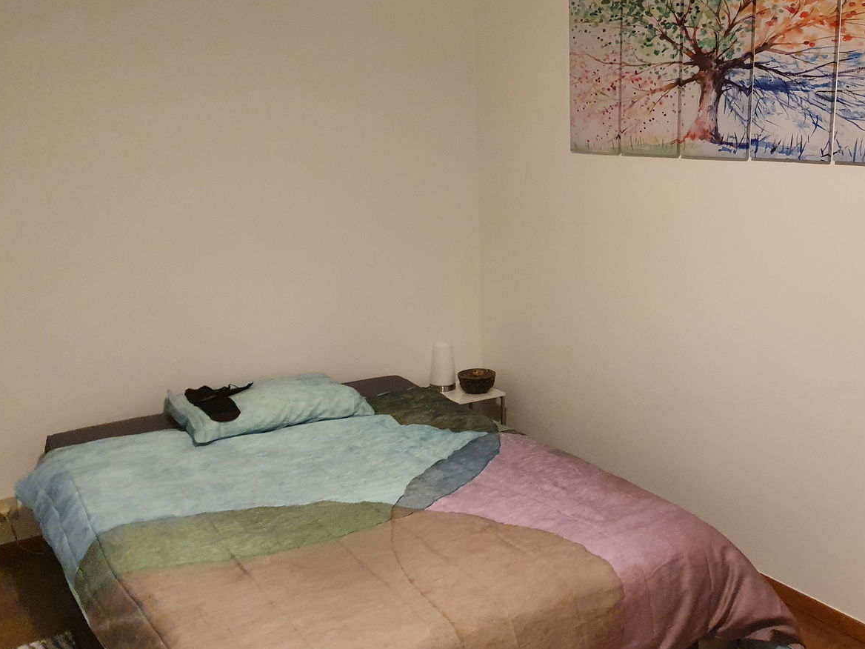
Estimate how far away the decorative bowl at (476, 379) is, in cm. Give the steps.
Opposite edges: (458, 381), (495, 381)
Real size ≈ 17.3 cm
Size in pixels = 495 − 458 = 37 px
Focal length ≈ 890 px
Depth = focal length × real size / size in pixels = 890 × 17.3 / 37 = 416.1 cm
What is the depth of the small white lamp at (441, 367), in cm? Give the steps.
Opposite edges: (442, 342), (442, 392)
Real size ≈ 23.4 cm
Size in pixels = 392 − 342 = 50 px
Depth = focal length × real size / size in pixels = 890 × 23.4 / 50 = 416.5 cm
